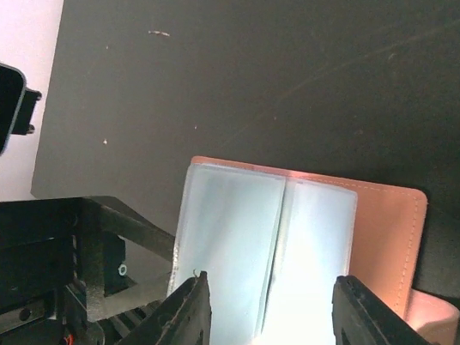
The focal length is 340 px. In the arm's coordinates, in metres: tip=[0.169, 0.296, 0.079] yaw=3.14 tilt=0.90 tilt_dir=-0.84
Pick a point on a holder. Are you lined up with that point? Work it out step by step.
Holder: at (394, 237)
Where the gripper would land, going straight down: (369, 273)
Gap right in the image ≈ 0.011 m
Gap up in the image ≈ 0.015 m
Image right, in the arm's axes = (cos(yaw), sin(yaw)) = (cos(3.14), sin(3.14)) = (-1.000, 0.002)
Image up, in the arm's axes = (-sin(yaw), cos(yaw)) = (-0.002, -1.000)
Move = gap right × image right + gap up × image up = 0.011 × (-1.000, 0.002) + 0.015 × (-0.002, -1.000) = (-0.011, -0.015) m
Goal = tip + move = (0.169, 0.296) + (-0.011, -0.015) = (0.158, 0.281) m
Length of the move = √((-0.011)² + (-0.015)²) = 0.019 m
Lined up (within 0.02 m)? 0.019 < 0.02, so yes
